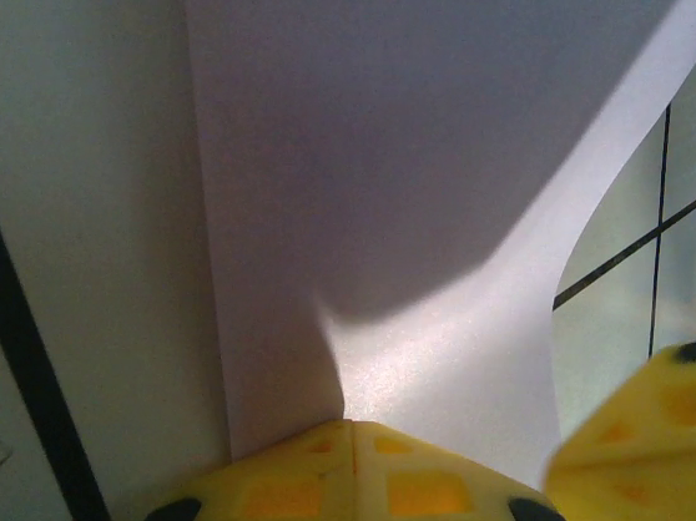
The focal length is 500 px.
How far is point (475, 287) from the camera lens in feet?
0.373

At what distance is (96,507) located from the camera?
6.5 cm

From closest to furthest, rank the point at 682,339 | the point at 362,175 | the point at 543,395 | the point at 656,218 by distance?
the point at 362,175, the point at 543,395, the point at 656,218, the point at 682,339

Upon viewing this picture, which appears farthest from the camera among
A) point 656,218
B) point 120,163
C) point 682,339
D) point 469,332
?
point 682,339

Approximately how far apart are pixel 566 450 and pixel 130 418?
0.074 meters

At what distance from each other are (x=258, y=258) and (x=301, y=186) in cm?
1.3

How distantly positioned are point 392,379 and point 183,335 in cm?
4.7

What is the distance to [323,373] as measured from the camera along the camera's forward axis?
88 millimetres

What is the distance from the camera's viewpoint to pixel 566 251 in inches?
5.53

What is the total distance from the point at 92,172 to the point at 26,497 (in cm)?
4.1

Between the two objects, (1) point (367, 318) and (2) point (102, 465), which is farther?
(1) point (367, 318)

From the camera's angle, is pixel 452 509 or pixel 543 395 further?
pixel 543 395

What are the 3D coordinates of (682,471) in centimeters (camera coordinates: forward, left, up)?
(7.7, -5.2, -3.3)

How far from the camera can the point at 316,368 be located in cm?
8.7

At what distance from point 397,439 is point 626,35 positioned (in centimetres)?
13.3

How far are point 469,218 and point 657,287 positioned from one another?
134 millimetres

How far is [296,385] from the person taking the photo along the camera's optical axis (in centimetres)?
8.4

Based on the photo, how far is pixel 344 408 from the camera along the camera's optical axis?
0.306 feet

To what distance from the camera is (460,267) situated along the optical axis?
0.356ft

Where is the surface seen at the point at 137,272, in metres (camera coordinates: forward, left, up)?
(0.064, 0.028, -0.002)

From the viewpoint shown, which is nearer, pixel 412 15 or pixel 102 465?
pixel 102 465

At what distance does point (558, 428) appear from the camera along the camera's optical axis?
0.158 metres

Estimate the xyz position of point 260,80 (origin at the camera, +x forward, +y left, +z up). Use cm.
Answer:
(7.1, 1.3, 2.6)
